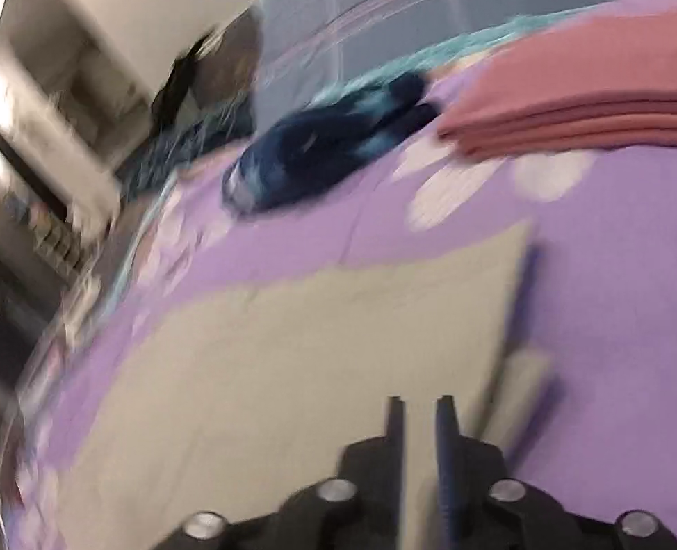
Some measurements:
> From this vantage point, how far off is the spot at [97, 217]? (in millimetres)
3076
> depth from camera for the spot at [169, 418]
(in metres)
0.325
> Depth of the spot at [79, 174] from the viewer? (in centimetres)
284.2
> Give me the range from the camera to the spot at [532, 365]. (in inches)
5.5
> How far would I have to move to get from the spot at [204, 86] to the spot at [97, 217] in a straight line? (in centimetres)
227.1
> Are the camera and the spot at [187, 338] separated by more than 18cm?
yes
